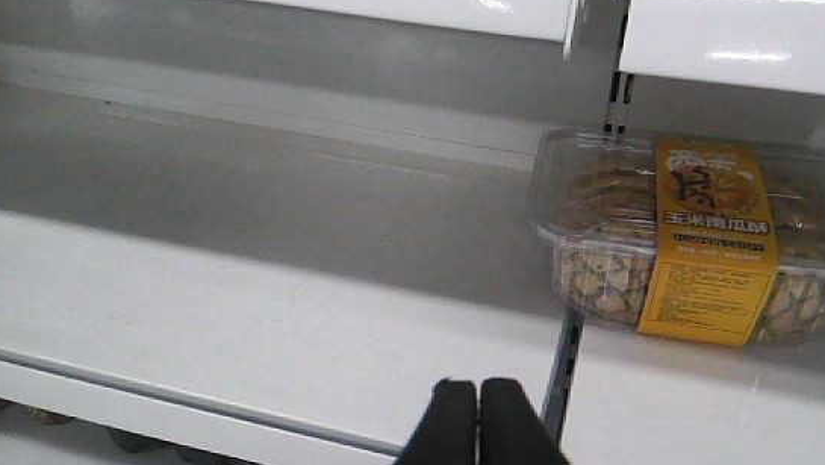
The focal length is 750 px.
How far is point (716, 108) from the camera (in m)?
0.631
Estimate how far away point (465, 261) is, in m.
0.603
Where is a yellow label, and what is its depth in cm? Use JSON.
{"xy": [716, 264], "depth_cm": 46.2}
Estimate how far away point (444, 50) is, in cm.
67.0
